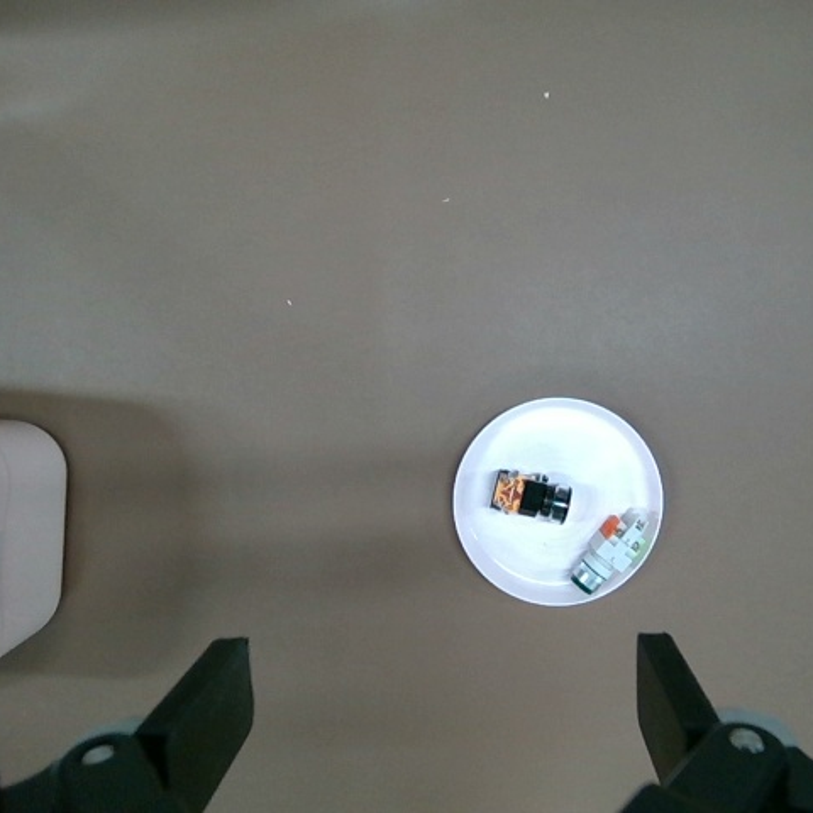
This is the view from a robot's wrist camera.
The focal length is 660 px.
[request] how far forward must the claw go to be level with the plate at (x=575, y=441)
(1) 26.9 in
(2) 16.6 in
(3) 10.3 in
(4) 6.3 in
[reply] (2)
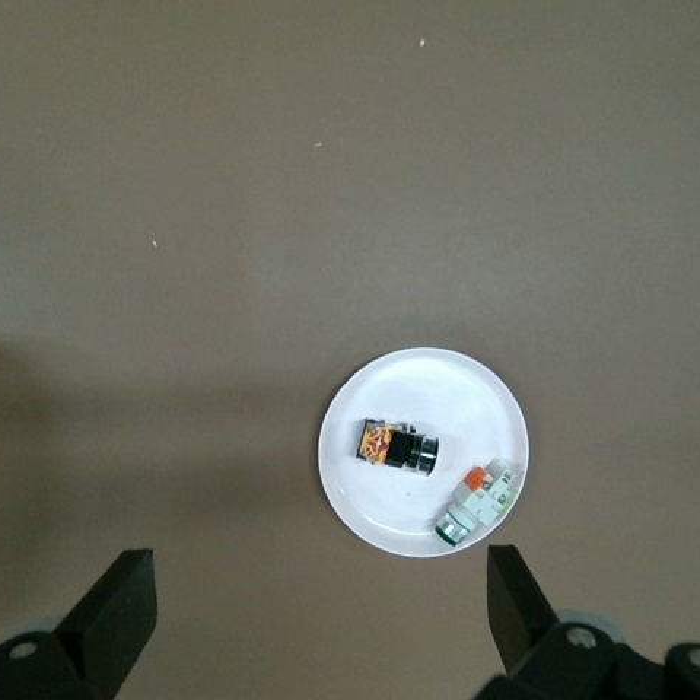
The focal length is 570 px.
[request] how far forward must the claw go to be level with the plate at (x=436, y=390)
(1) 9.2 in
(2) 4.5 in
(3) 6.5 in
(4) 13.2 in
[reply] (4)
